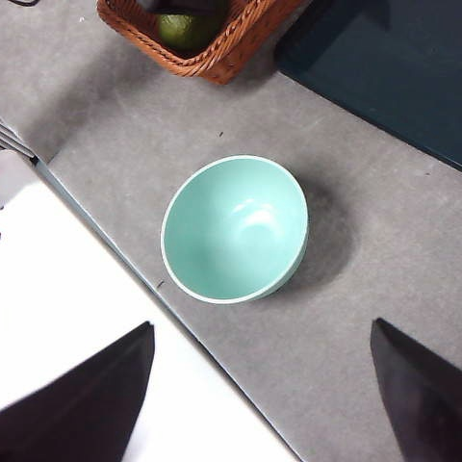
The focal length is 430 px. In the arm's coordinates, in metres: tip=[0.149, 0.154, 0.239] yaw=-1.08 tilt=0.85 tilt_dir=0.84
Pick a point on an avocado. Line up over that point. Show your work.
Avocado: at (186, 29)
Where the gripper would land: (371, 388)
Gap right in the image ≈ -0.146 m
Gap up in the image ≈ 0.344 m
Image right, in the arm's axes = (cos(yaw), sin(yaw)) = (cos(-1.08), sin(-1.08)) = (0.471, -0.882)
Image up, in the arm's axes = (-sin(yaw), cos(yaw)) = (0.882, 0.471)
Move = gap right · image right + gap up · image up = -0.146 · (0.471, -0.882) + 0.344 · (0.882, 0.471) = (0.235, 0.291) m
New position = tip + move = (0.149, 0.154) + (0.235, 0.291) = (0.384, 0.445) m
Length of the move = √(0.235² + 0.291²) = 0.374 m
Lined up before the move (within 0.02 m)? 0.374 ≥ 0.02, so no
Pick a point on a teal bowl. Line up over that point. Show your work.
Teal bowl: at (235, 229)
Where the gripper would land: (371, 388)
Gap right in the image ≈ -0.105 m
Gap up in the image ≈ 0.134 m
Image right, in the arm's axes = (cos(yaw), sin(yaw)) = (cos(-1.08), sin(-1.08)) = (0.471, -0.882)
Image up, in the arm's axes = (-sin(yaw), cos(yaw)) = (0.882, 0.471)
Move = gap right · image right + gap up · image up = -0.105 · (0.471, -0.882) + 0.134 · (0.882, 0.471) = (0.069, 0.156) m
New position = tip + move = (0.149, 0.154) + (0.069, 0.156) = (0.218, 0.310) m
Length of the move = √(0.069² + 0.156²) = 0.171 m
Lined up before the move (within 0.02 m)? 0.171 ≥ 0.02, so no
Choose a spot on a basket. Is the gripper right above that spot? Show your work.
Basket: at (225, 43)
Where the gripper would land: (371, 388)
Gap right in the image ≈ -0.091 m
Gap up in the image ≈ 0.284 m
Image right, in the arm's axes = (cos(yaw), sin(yaw)) = (cos(-1.08), sin(-1.08)) = (0.471, -0.882)
Image up, in the arm's axes = (-sin(yaw), cos(yaw)) = (0.882, 0.471)
Move = gap right · image right + gap up · image up = -0.091 · (0.471, -0.882) + 0.284 · (0.882, 0.471) = (0.208, 0.214) m
New position = tip + move = (0.149, 0.154) + (0.208, 0.214) = (0.357, 0.368) m
Length of the move = √(0.208² + 0.214²) = 0.298 m
Lined up (within 0.02 m)? 0.298 ≥ 0.02, so no
